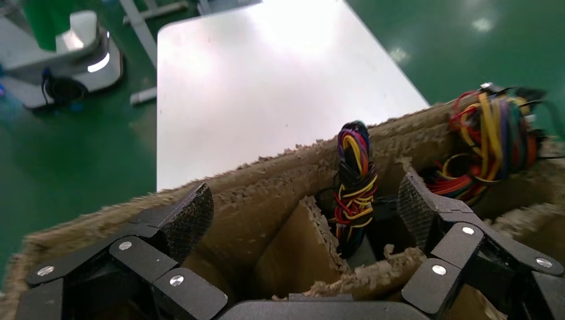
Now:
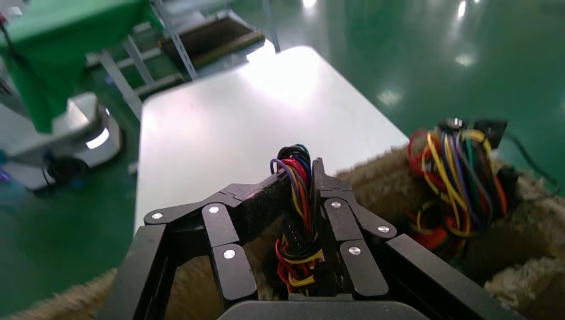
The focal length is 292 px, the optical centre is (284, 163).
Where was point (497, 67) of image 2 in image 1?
[515, 36]
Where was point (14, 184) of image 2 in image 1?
[11, 100]
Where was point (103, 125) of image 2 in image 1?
[104, 48]
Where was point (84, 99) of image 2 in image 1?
[82, 17]
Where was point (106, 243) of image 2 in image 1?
[108, 168]
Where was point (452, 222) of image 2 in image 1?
[477, 171]
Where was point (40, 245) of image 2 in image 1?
[43, 163]
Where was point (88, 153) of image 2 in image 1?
[88, 77]
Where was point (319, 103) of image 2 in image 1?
[341, 52]
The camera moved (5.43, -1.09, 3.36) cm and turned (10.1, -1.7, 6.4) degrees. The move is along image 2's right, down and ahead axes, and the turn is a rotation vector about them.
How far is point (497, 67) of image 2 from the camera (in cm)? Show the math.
Match in image 1: (515, 36)
Lens distortion: small
With the camera's turn undone = (515, 36) rotated by (-10.1, 1.7, -6.4) degrees = (501, 67)
Disparity in x = 501 - 497 = 4 px, too small to triangulate
Estimated depth ≈ 186.4 cm
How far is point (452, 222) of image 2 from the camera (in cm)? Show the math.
Match in image 1: (477, 171)
Lens distortion: small
With the camera's turn undone = (477, 171) rotated by (-10.1, 1.7, -6.4) degrees = (495, 201)
Disparity in x = 495 - 452 = 43 px
Pixels from centre = 495 - 284 = 211 px
Depth = (focal length × move right - pixels from centre × move ahead) / disparity = (292 × 5.43 - 211 × 3.36) / 43 = (1585.56 - 708.96) / 43 = 876.6 / 43 = 20.4 cm
